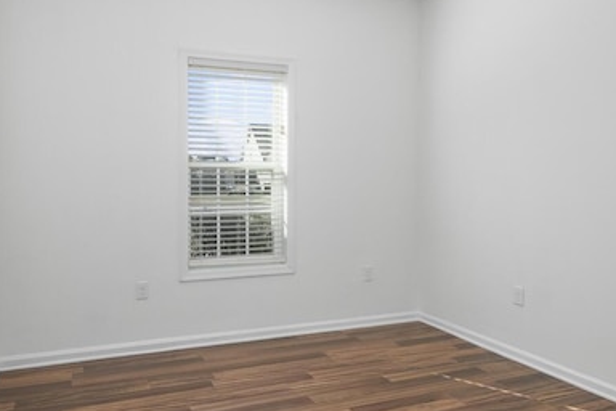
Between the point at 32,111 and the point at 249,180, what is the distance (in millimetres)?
1586

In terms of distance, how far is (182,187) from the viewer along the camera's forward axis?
354 centimetres

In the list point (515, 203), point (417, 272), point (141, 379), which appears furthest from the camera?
point (417, 272)

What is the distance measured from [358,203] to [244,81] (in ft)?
4.45

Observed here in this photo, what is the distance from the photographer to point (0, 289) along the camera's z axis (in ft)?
10.1

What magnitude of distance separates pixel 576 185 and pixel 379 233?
1572mm

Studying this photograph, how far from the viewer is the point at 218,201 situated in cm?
376

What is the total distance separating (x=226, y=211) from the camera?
3.80 meters

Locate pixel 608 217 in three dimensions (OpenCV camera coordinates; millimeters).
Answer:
(1656, 54, 2987)

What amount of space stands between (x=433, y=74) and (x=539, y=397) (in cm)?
249

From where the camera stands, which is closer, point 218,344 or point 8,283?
point 8,283

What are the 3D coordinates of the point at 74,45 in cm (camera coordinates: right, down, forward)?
(-155, -106, 315)

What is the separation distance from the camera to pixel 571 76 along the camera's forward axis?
3130mm

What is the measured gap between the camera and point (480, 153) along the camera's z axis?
151 inches

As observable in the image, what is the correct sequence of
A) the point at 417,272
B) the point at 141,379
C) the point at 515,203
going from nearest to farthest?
1. the point at 141,379
2. the point at 515,203
3. the point at 417,272

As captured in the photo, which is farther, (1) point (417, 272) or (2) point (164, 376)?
(1) point (417, 272)

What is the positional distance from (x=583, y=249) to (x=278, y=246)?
6.67ft

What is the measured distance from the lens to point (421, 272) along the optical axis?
4.47 metres

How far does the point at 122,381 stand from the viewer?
9.82 feet

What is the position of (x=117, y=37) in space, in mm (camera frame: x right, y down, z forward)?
(-1302, -1146, 3267)

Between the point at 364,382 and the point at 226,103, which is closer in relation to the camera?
the point at 364,382

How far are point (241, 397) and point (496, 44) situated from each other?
290cm

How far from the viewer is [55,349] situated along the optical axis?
324 cm
